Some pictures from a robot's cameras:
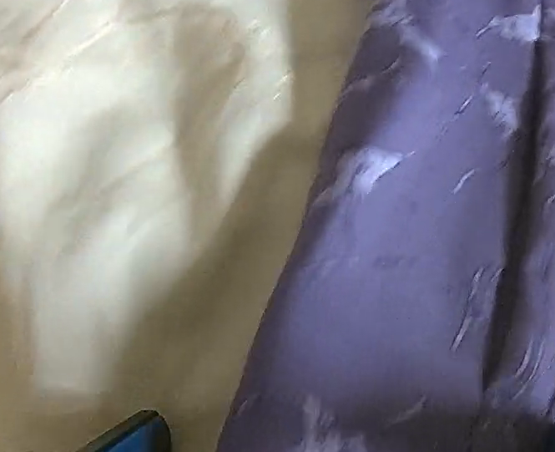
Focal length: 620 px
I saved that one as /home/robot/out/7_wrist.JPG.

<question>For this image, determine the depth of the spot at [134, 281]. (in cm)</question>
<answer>Roughly 15.9 centimeters from the viewpoint.</answer>
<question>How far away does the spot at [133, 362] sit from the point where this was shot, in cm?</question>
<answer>14.9 centimeters.</answer>
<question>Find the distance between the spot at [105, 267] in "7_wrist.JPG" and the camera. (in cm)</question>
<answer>The spot at [105, 267] in "7_wrist.JPG" sits about 15.9 centimeters away.</answer>
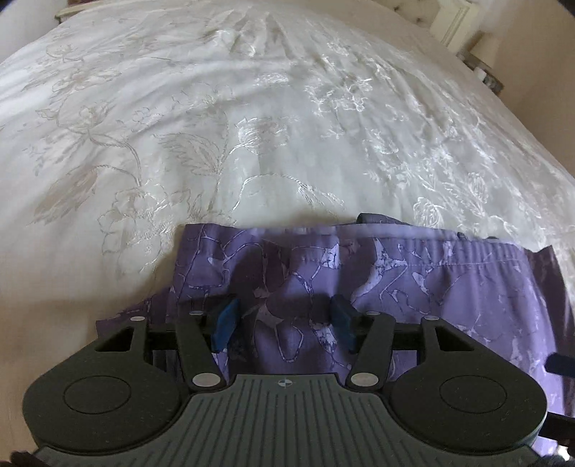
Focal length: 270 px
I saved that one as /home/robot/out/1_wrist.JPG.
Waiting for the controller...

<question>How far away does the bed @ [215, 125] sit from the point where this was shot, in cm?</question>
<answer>Its depth is about 21.9 centimeters.</answer>
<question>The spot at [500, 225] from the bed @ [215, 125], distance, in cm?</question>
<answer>approx 37.8 centimeters</answer>
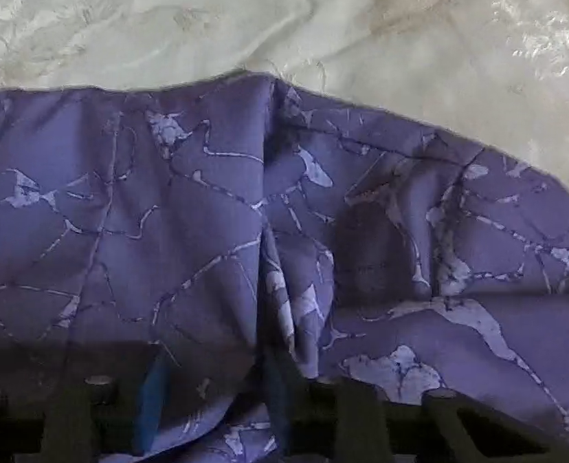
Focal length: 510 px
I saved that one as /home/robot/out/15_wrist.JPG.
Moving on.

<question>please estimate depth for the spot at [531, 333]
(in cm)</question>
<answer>Close to 13.7 centimeters.</answer>
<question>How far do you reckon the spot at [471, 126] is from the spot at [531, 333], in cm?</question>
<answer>About 9.5 centimeters, straight-line.</answer>
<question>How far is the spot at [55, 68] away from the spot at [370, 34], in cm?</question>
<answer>approx 17.2 centimeters</answer>
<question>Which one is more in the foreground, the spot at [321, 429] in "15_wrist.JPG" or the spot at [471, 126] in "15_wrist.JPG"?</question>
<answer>The spot at [321, 429] in "15_wrist.JPG".</answer>
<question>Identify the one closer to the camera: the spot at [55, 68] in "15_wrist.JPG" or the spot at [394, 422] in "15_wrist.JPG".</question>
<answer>I'd say the spot at [394, 422] in "15_wrist.JPG".</answer>
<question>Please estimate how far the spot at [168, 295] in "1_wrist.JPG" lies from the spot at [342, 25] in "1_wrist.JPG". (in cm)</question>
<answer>It's about 82.5 centimeters.</answer>
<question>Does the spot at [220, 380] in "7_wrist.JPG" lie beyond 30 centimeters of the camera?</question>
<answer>no</answer>
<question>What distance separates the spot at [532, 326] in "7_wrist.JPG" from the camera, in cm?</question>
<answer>14.8 centimeters, roughly.</answer>
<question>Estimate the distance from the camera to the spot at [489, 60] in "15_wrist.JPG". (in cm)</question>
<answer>Depth: 21.7 centimeters.</answer>
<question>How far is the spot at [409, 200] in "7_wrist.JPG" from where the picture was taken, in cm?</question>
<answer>About 16.6 centimeters from the camera.</answer>
